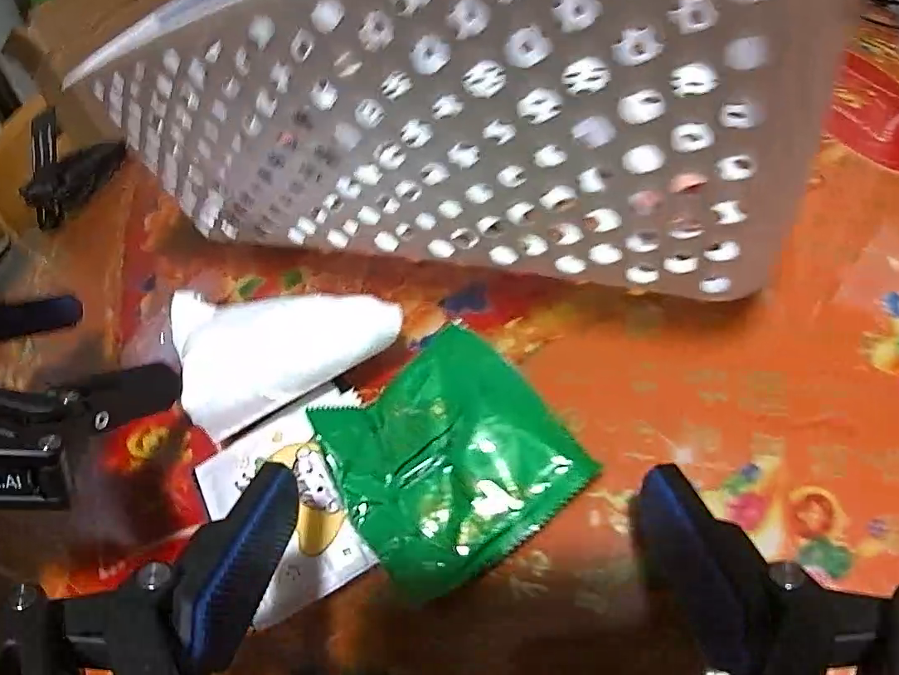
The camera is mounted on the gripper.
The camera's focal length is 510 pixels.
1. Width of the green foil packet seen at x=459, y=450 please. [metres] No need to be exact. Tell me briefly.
Somewhere near 0.06 meters.
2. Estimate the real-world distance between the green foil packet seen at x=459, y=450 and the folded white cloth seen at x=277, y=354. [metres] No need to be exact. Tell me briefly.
About 0.07 meters.
